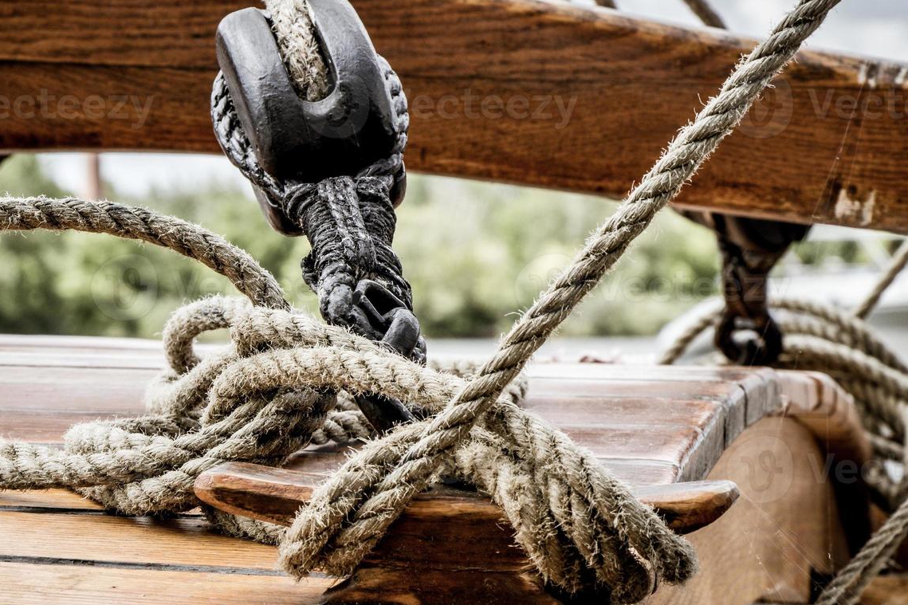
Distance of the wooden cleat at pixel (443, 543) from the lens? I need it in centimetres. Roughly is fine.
90
